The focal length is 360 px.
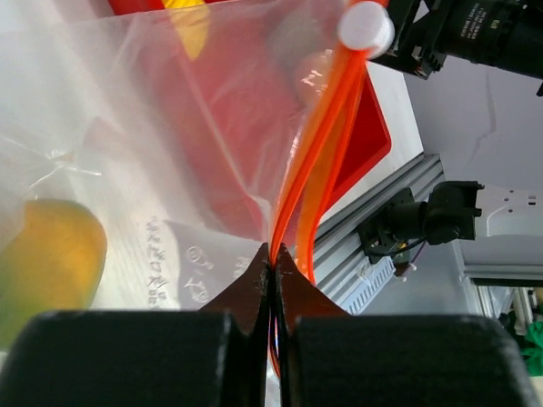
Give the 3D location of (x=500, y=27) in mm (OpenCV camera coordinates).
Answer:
(205, -158, 314)

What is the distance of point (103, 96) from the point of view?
32.1cm

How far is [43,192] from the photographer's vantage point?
0.285m

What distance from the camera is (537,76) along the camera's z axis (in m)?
0.318

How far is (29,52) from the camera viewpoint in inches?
10.78

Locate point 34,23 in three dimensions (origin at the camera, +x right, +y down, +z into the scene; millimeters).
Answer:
(-184, -140, 276)

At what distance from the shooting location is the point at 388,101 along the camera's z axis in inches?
26.84

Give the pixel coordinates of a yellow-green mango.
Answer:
(41, 268)

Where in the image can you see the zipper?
(323, 141)

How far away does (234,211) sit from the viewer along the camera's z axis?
37.1cm

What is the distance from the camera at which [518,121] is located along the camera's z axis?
69.9 cm

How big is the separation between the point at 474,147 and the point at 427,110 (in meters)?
0.130

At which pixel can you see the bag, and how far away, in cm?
(165, 123), 34.6 cm

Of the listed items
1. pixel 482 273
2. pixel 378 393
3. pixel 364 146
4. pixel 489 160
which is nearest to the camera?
pixel 378 393

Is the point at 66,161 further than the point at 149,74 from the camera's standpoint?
No

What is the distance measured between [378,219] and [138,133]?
404 mm

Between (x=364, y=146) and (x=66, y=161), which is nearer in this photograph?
(x=66, y=161)

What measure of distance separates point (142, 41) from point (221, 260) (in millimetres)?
222

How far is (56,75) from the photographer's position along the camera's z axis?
0.294 m

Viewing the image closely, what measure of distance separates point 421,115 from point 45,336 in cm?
88.4
